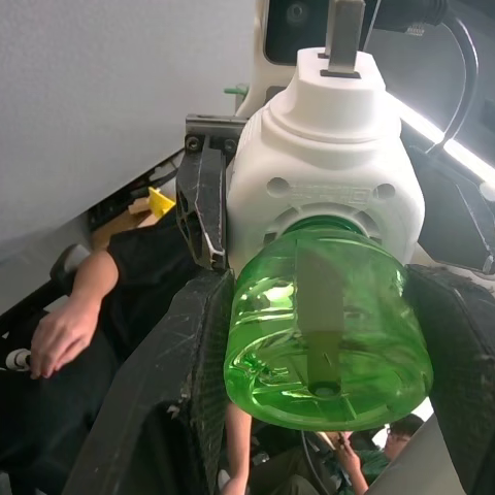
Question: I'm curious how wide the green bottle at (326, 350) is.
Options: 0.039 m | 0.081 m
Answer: 0.039 m

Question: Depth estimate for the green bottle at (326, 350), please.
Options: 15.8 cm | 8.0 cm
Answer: 8.0 cm

